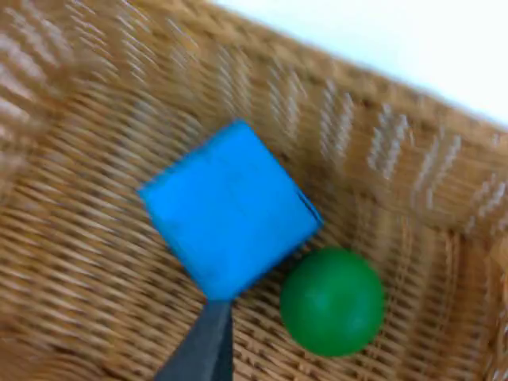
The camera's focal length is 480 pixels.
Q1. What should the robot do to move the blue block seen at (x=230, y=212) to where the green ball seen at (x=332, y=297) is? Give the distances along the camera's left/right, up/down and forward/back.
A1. right 0.043m, down 0.037m and forward 0.010m

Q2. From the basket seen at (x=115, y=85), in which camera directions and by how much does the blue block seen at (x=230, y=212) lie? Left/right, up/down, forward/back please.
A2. right 0.068m, down 0.070m and back 0.073m

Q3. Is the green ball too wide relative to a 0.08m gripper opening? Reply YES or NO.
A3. NO

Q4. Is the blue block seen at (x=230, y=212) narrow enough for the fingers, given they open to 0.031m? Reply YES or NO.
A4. NO

